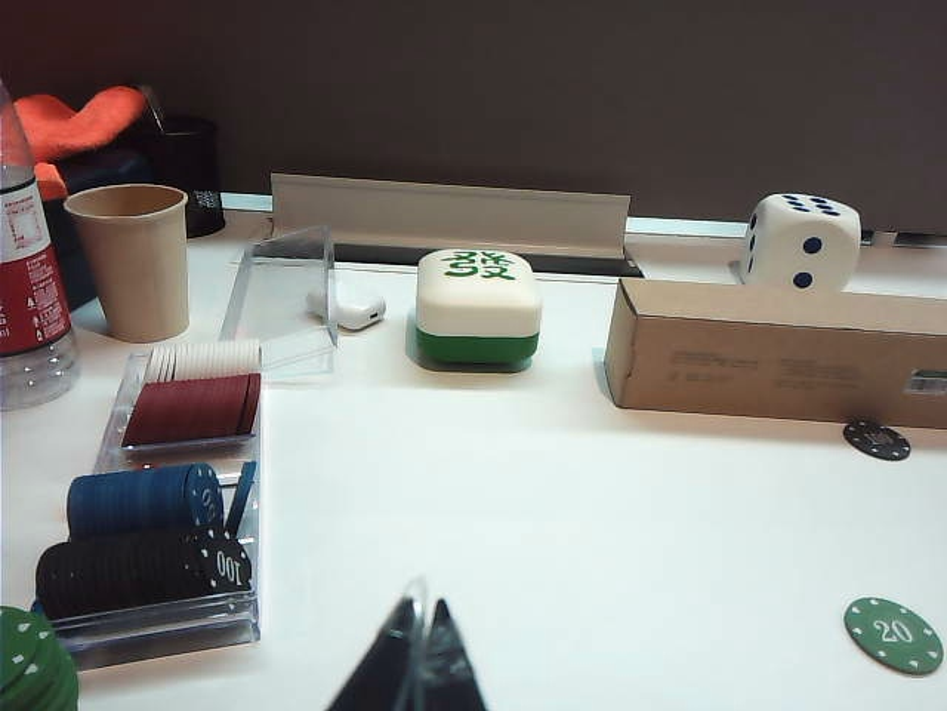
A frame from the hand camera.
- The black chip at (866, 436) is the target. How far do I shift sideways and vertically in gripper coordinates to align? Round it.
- right: 25 cm / down: 17 cm
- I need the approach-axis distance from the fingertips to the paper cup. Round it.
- 35 cm
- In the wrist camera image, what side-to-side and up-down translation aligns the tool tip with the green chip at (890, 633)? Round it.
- right: 18 cm / down: 17 cm
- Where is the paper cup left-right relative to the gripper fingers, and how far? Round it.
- left: 22 cm
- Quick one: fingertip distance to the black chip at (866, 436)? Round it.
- 42 cm
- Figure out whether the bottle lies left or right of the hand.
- left
